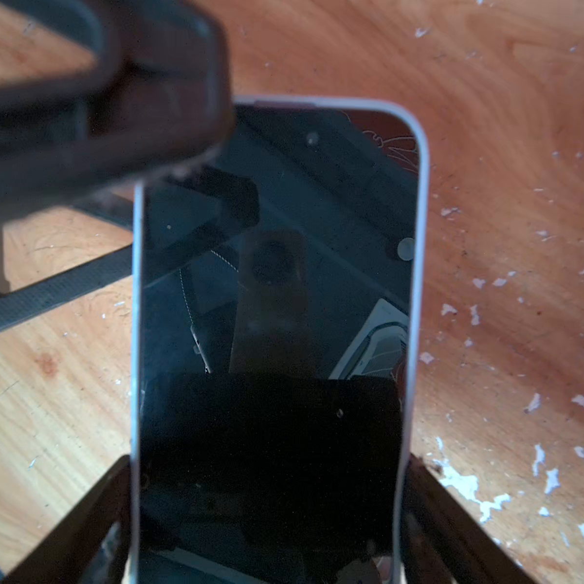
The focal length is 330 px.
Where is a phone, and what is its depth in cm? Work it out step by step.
Pixel: (284, 217)
Endpoints: (133, 338), (417, 343)
Size in pixels = sqrt((417 - 133)^2 + (343 - 338)^2) = 284 px
Physical size: about 7.7 cm
Distance = focal length * physical size / size in pixels = 330 * 7.7 / 284 = 8.9 cm
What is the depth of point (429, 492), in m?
0.076
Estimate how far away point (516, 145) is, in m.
0.145
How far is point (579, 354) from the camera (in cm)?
13.8
